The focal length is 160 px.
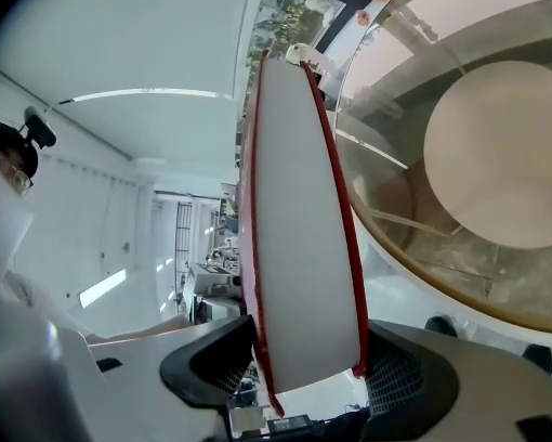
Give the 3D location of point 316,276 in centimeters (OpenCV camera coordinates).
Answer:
(1.9, 2.7, 7.4)

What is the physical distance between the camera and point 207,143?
1.684 meters

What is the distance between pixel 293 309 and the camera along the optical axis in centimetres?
6.9

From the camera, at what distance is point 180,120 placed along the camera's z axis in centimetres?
124.1

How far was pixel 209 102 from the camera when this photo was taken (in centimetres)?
100.0

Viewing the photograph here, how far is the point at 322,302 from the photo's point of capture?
69 millimetres

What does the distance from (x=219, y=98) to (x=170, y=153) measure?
4.893 feet

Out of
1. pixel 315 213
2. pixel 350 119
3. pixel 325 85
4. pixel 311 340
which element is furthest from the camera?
pixel 325 85

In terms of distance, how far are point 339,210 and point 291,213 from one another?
2.6 cm

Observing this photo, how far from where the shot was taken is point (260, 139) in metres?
0.101

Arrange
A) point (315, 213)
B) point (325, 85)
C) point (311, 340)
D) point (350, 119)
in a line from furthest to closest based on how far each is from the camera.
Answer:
point (325, 85), point (350, 119), point (315, 213), point (311, 340)

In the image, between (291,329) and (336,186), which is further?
(336,186)

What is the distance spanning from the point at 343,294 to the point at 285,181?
6.7cm

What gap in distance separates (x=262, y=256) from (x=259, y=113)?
0.320ft

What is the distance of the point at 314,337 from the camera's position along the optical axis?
0.063 m

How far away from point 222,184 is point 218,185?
18.9 centimetres

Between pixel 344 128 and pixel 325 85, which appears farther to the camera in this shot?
pixel 325 85

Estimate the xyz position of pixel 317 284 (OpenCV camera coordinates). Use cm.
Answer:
(1.9, 3.0, 7.2)

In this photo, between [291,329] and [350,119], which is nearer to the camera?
[291,329]

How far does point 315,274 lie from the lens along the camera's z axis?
0.243 ft

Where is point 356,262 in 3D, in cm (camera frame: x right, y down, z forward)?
(4.1, 2.1, 7.5)

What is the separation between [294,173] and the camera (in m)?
0.093

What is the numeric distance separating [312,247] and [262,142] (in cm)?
7.1
